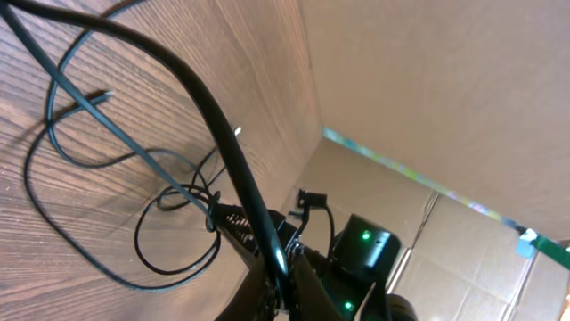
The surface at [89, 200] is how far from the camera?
The depth is 0.324 m.
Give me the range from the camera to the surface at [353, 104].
The camera is 0.761 m from the surface at [353, 104].
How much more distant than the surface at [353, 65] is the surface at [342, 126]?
Close to 0.323 m.
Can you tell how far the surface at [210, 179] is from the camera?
It's 0.532 m away.
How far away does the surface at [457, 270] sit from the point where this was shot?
Roughly 0.882 m from the viewpoint.
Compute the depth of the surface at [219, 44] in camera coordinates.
Around 0.390 m.
